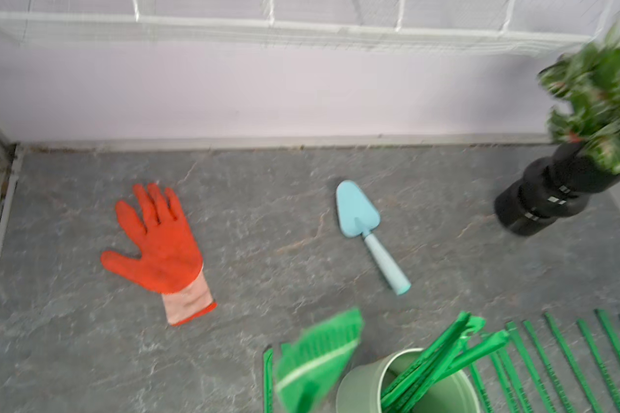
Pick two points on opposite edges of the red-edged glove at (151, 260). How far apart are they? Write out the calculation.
Real size ≈ 19.9 cm
Opposite edges: (128, 204), (178, 324)
Apparent size = √((178 - 128)² + (324 - 204)²) = 130 px
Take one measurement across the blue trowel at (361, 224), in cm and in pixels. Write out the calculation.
Real size ≈ 19.7 cm
Opposite edges: (336, 188), (407, 289)
Apparent size = √((407 - 336)² + (289 - 188)²) = 123 px
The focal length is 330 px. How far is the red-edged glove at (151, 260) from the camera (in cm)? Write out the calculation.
Depth = focal length × real size / apparent size = 330 × 19.9 / 130 = 50.5 cm
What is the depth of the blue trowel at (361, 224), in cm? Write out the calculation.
Depth = focal length × real size / apparent size = 330 × 19.7 / 123 = 52.9 cm
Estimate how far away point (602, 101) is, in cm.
40.1
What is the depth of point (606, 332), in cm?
54.9
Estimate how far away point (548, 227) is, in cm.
61.9
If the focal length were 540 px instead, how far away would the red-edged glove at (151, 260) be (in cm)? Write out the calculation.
Depth = focal length × real size / apparent size = 540 × 19.9 / 130 = 82.7 cm
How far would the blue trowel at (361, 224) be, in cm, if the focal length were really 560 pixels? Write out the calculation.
Depth = focal length × real size / apparent size = 560 × 19.7 / 123 = 89.7 cm
